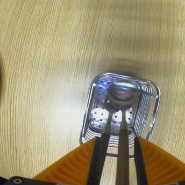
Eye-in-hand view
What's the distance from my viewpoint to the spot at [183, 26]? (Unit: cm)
~25 centimeters

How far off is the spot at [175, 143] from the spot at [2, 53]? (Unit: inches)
~14 inches

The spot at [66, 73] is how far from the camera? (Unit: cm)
~28 centimeters

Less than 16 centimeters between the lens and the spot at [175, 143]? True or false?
false

